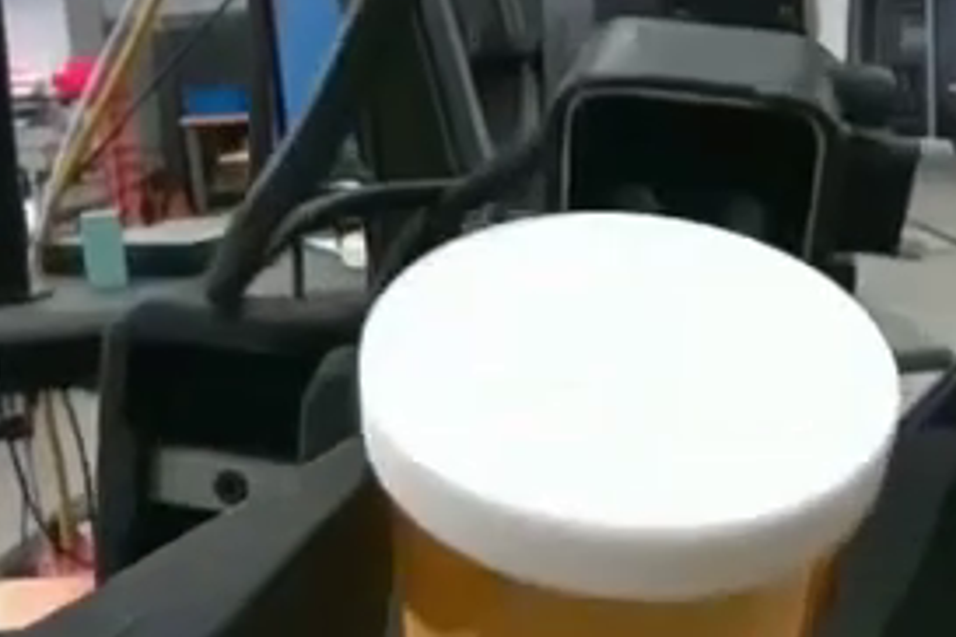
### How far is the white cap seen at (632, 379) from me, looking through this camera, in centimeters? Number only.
9.0

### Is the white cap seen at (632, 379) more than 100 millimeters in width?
No.

